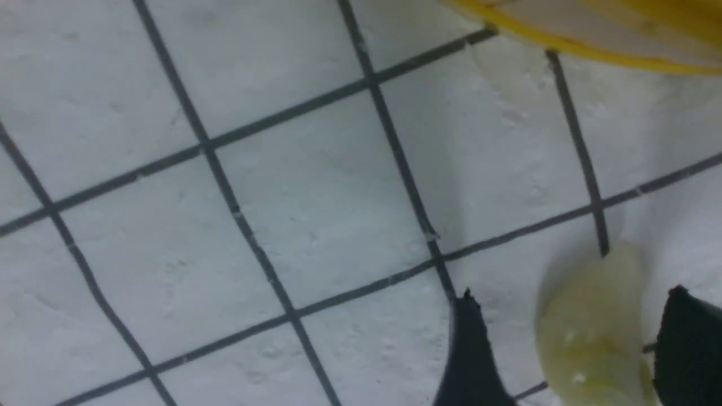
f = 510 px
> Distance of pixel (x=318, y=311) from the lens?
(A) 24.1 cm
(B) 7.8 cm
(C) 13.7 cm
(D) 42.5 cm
(C)
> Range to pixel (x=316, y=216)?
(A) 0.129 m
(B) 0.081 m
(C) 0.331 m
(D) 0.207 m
(A)
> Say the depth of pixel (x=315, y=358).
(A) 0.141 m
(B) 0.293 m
(A)
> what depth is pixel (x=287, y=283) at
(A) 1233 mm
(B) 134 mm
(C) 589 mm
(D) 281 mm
(B)
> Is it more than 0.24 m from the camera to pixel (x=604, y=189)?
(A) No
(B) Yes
(A)
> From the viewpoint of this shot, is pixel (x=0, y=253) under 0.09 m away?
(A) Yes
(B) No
(B)
